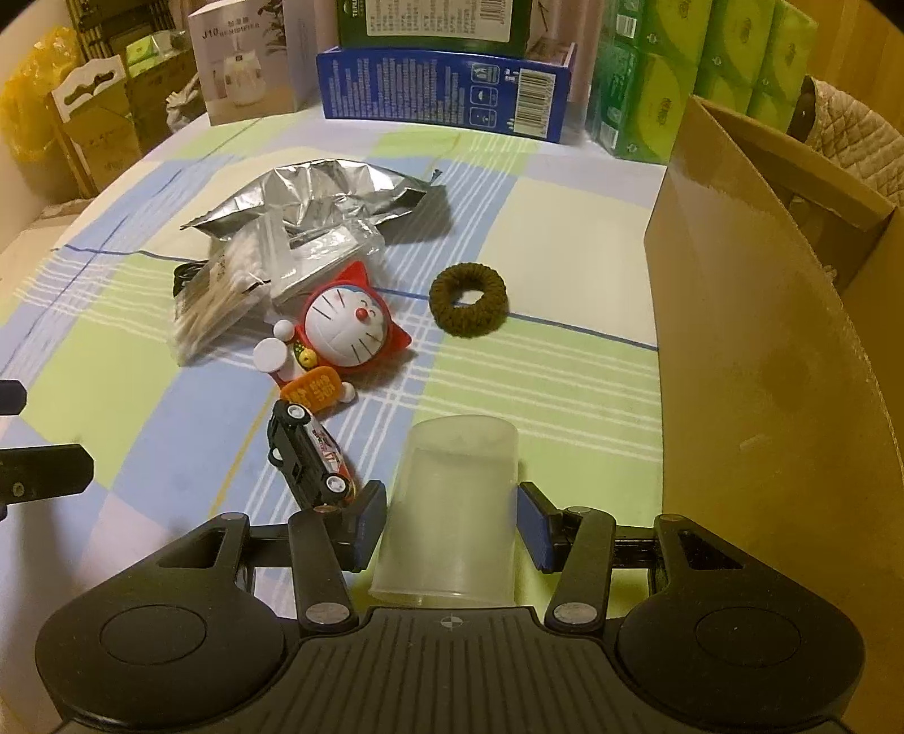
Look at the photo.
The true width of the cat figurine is 41 mm.
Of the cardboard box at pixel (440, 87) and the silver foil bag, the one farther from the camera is the cardboard box.
